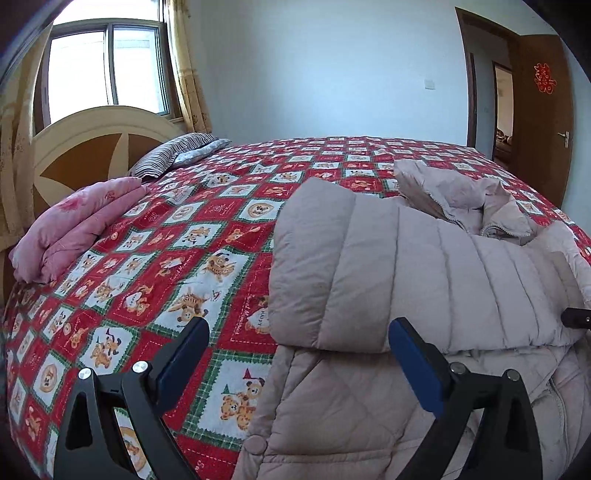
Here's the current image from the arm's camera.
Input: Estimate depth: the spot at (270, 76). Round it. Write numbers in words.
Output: One hundred sixty-eight centimetres.
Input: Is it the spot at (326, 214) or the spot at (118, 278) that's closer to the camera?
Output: The spot at (326, 214).
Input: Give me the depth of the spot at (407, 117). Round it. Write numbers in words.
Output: One hundred sixty-seven centimetres.
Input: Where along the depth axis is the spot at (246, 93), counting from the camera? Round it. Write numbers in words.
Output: One hundred eighty-one centimetres.
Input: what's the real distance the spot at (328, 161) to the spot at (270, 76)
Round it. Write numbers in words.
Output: One hundred seventy-six centimetres.
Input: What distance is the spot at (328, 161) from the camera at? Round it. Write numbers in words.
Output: Sixty-nine centimetres.
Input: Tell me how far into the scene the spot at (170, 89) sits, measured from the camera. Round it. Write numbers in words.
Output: One hundred twenty-seven centimetres.
